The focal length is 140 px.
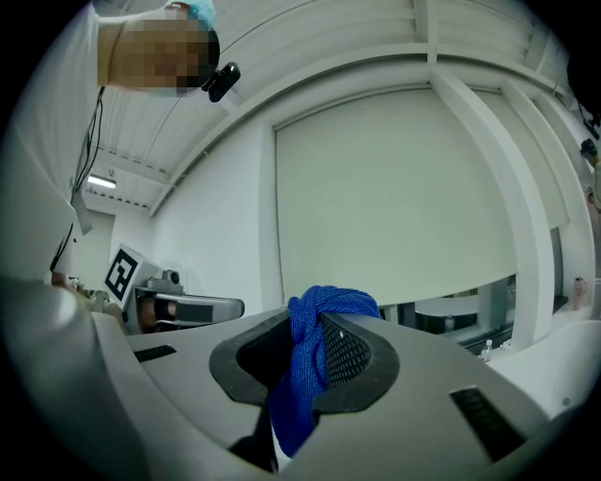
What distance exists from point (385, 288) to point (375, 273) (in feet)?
0.312

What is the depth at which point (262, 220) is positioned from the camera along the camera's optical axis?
2.907 feet

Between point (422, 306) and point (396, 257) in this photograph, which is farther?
point (422, 306)

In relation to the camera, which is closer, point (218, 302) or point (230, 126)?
point (218, 302)

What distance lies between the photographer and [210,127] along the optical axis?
125.2 cm

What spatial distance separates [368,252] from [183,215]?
6.826 feet

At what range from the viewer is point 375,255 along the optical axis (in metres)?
0.702

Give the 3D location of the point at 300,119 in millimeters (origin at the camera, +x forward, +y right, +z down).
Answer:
(1068, -31, -1099)

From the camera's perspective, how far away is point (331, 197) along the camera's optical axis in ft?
2.799

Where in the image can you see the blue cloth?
(311, 339)

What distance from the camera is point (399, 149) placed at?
701mm

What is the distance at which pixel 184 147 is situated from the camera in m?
1.404

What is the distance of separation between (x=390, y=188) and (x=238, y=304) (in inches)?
34.65

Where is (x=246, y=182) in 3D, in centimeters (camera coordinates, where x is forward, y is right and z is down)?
(97.3, -42.3, -42.8)

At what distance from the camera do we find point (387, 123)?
745mm

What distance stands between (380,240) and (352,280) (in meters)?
0.260

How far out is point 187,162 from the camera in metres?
1.497

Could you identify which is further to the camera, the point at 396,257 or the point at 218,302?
the point at 396,257
